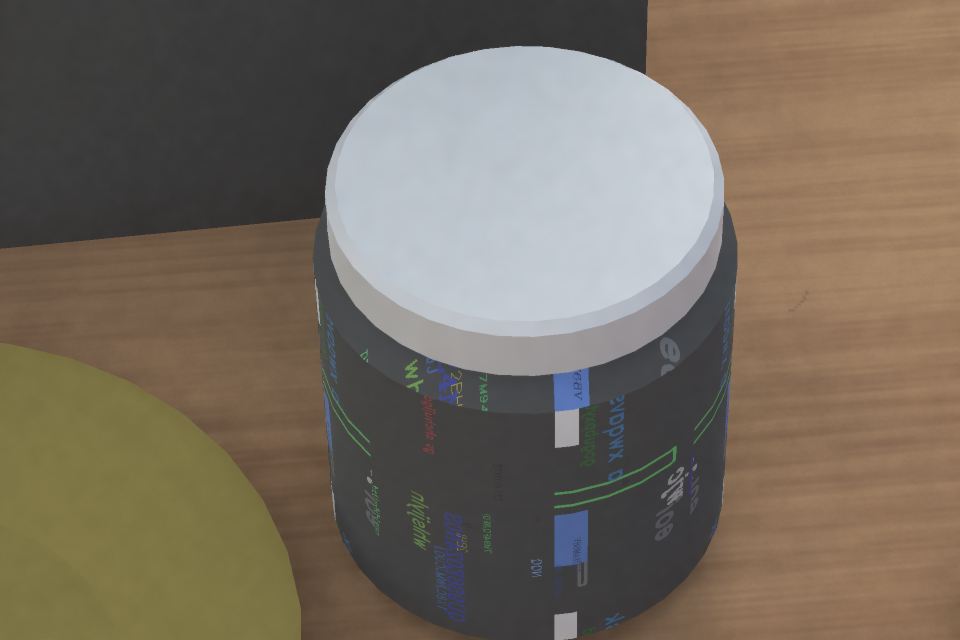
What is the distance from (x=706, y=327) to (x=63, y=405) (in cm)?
15.1

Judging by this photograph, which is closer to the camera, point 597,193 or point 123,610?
point 597,193

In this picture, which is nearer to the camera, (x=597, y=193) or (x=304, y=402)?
(x=597, y=193)

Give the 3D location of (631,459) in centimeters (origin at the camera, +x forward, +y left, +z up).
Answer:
(63.6, -2.9, -2.7)

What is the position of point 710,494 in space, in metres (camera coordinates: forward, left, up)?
(0.673, -0.047, -0.035)

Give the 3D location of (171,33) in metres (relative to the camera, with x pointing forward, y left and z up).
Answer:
(0.710, 0.066, 0.061)

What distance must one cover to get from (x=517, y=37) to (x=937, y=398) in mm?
120

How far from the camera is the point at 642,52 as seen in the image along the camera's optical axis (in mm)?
730

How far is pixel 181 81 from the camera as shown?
0.721m

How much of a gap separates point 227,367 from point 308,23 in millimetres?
78

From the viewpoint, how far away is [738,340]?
2.401 ft

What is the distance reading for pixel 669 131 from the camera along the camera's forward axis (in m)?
0.637

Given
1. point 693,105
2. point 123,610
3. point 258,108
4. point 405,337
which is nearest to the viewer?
point 405,337

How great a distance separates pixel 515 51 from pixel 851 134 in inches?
5.70

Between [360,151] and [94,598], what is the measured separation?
11.6 cm

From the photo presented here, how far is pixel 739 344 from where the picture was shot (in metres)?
0.731

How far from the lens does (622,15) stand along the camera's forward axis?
72.1cm

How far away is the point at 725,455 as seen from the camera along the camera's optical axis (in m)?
0.683

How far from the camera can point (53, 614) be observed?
68.1 centimetres

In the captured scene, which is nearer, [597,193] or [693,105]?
[597,193]

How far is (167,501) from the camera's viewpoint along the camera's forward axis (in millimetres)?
688

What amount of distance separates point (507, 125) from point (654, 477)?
2.90 inches

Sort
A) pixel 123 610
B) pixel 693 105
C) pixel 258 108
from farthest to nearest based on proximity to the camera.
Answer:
pixel 693 105, pixel 258 108, pixel 123 610
